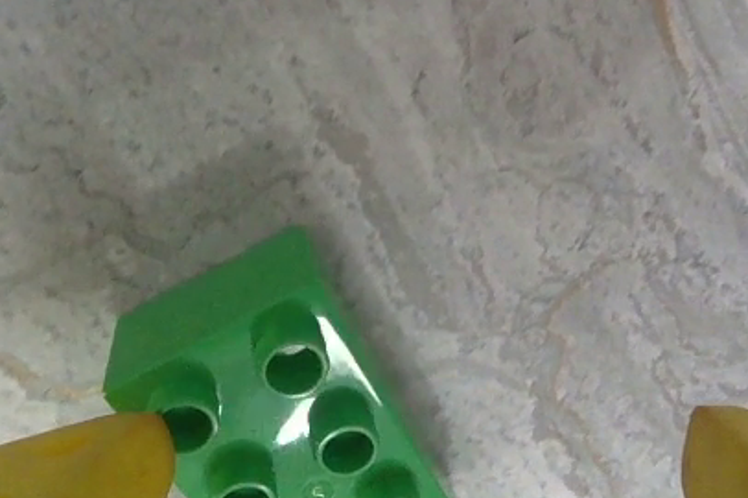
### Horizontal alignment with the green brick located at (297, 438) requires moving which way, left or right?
Left

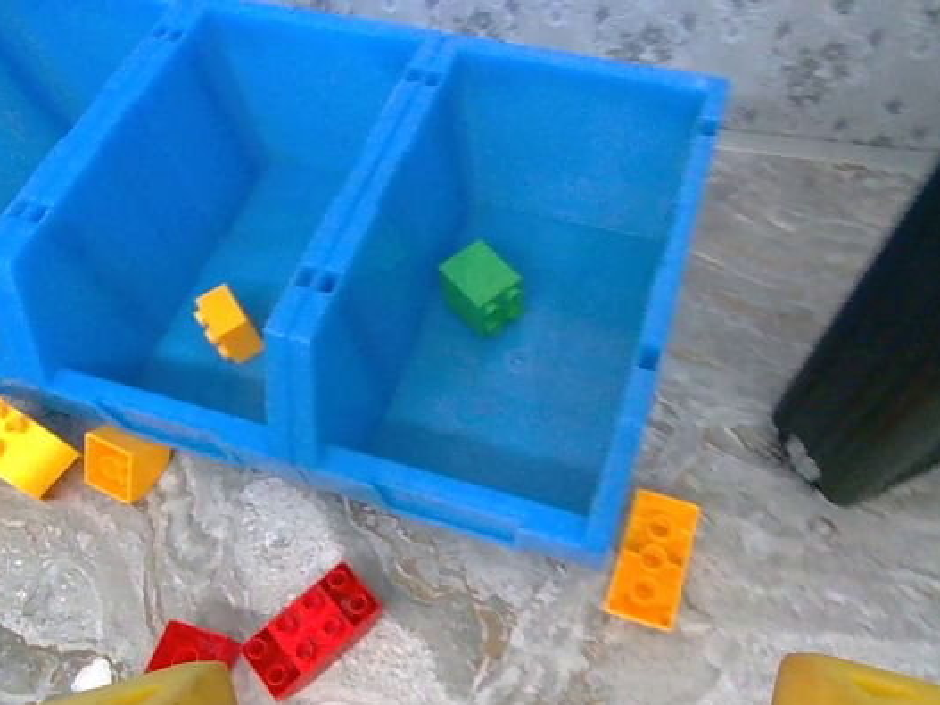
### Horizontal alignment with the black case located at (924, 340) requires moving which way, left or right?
Right

